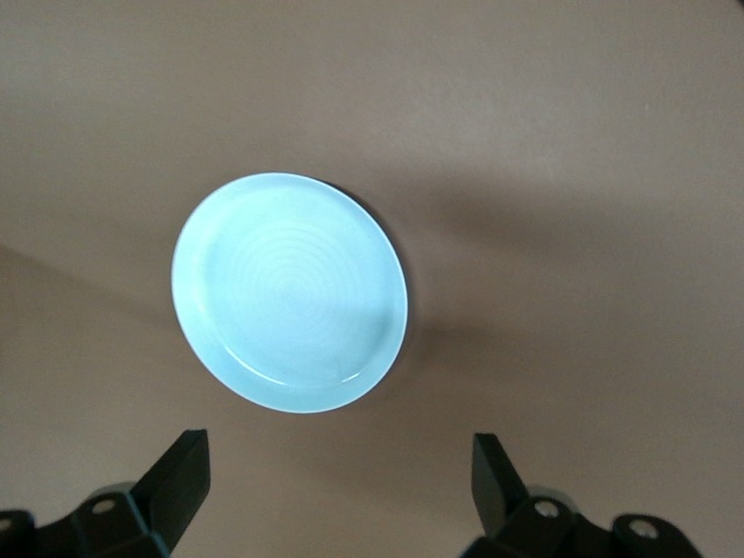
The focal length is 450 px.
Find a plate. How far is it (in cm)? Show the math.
Location: (287, 281)
Edge pixels: (290, 174), (290, 410)
Span in the image = 410 - 174 = 236 px
Actual span: about 18.4 cm
Depth = focal length * actual span / span in the image = 450 * 18.4 / 236 = 35.1 cm
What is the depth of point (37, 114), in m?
0.358
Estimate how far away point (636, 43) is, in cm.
25.7
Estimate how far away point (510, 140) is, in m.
0.285
